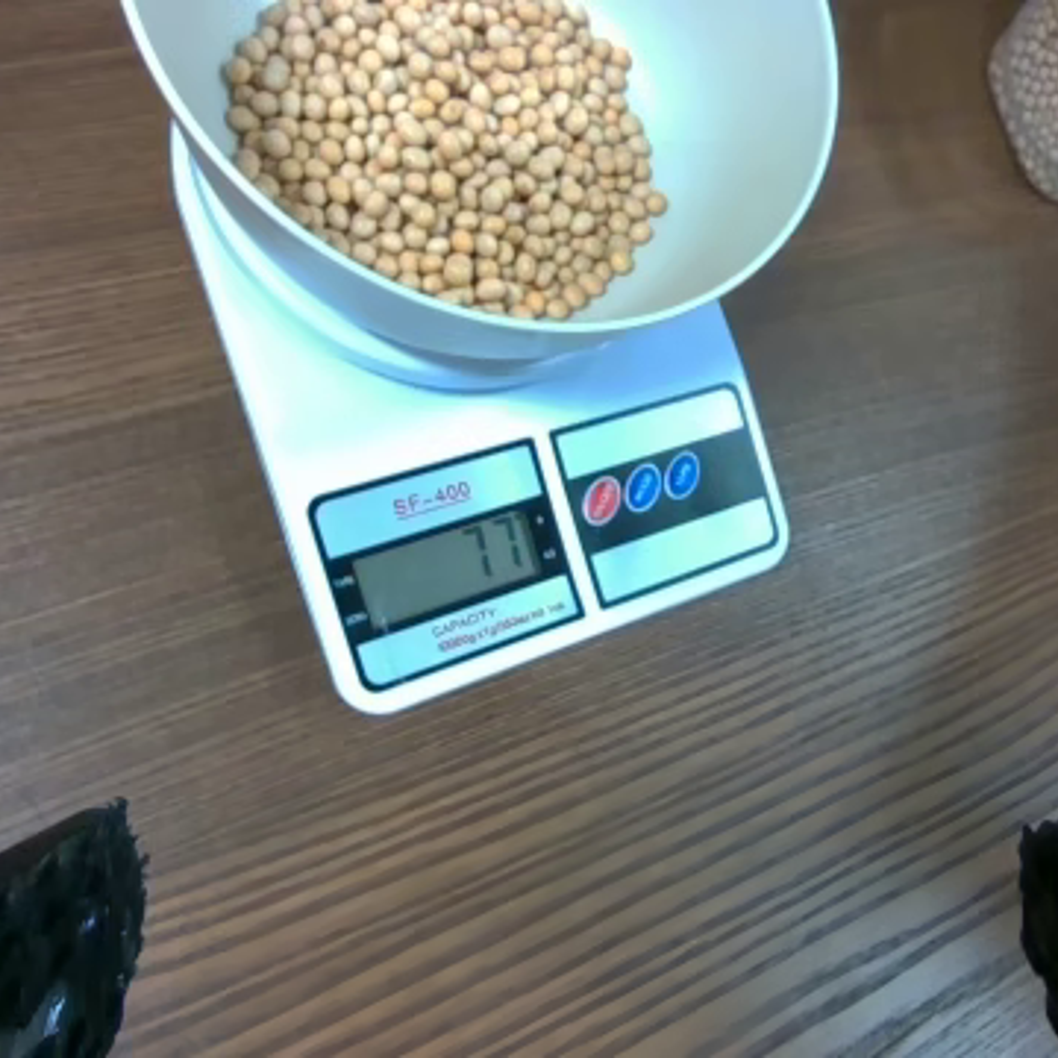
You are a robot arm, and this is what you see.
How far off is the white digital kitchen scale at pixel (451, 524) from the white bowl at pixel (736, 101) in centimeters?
14.3cm
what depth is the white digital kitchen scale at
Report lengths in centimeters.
27.0cm
